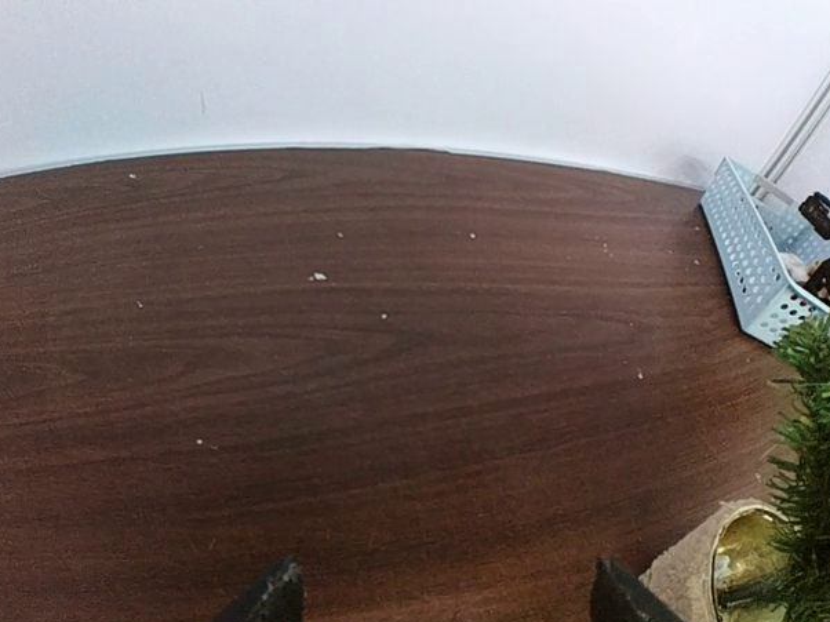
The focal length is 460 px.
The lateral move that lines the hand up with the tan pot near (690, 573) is 12.2 cm right.
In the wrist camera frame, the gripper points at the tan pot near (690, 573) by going down.
